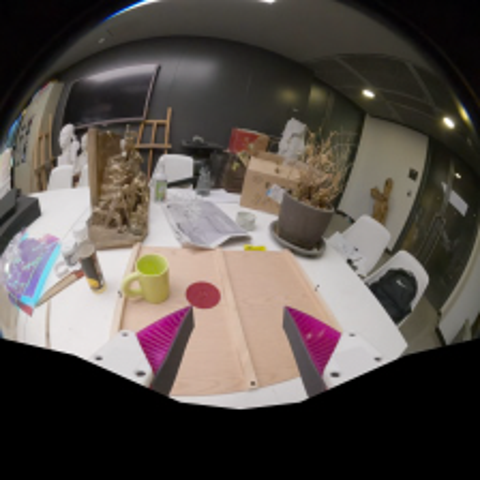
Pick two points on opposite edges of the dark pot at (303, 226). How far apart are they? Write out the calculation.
Actual size ≈ 18.0 cm
Edge pixels: (279, 215), (322, 230)
Size in the image = √((322 - 279)² + (230 - 215)²) = 46 px
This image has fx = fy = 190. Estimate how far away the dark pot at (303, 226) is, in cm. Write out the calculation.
Depth = focal length · actual size / size in the image = 190 · 18.0 / 46 = 74.3 cm
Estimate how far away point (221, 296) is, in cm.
47.0
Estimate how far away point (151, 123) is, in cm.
178.5
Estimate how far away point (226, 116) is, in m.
2.065
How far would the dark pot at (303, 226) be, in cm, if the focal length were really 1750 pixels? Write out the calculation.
Depth = focal length · actual size / size in the image = 1750 · 18.0 / 46 = 684.8 cm
